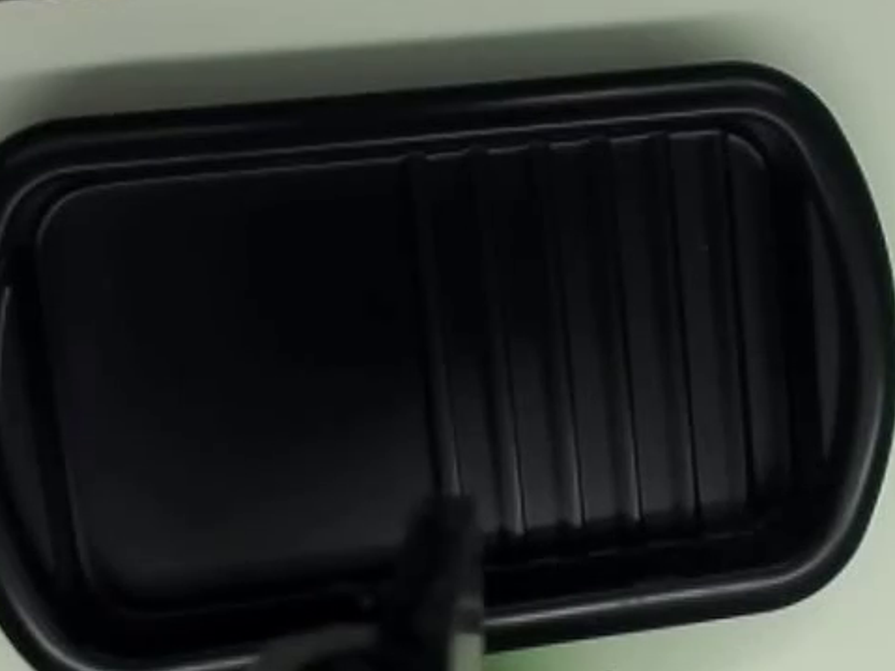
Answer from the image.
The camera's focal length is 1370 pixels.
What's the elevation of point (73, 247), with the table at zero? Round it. Measured up from the table, point (73, 247) is at 0 centimeters.
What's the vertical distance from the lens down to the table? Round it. The lens's height over the table is 39 centimeters.
